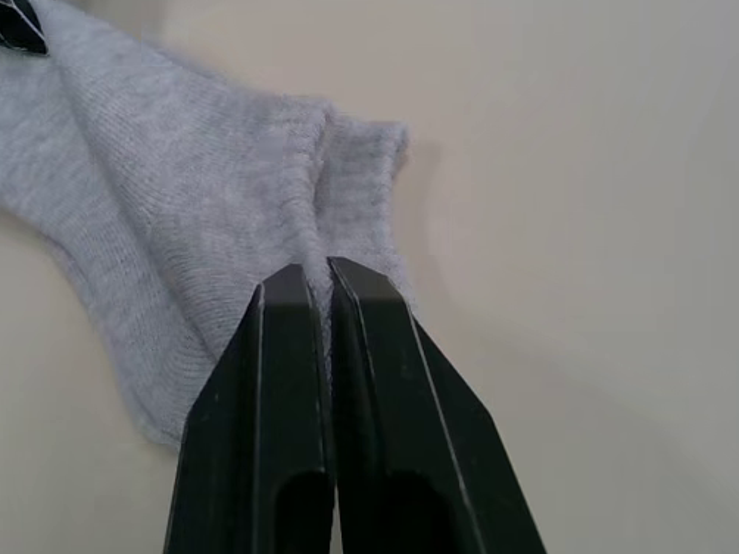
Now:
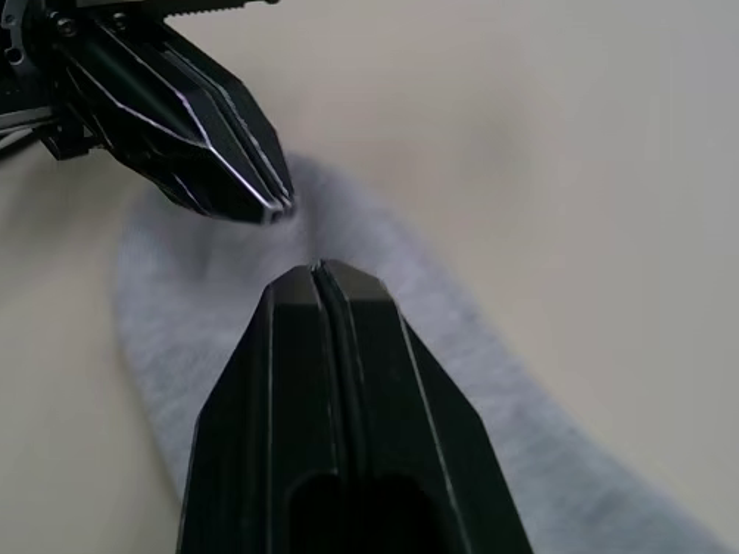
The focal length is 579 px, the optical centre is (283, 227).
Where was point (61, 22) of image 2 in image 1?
moved
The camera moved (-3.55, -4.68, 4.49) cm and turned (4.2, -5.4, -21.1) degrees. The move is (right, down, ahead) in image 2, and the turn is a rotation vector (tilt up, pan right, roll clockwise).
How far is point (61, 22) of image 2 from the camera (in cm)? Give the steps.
Match in image 1: it moved, so can't triangulate
Depth by eye ≈ 13.3 cm
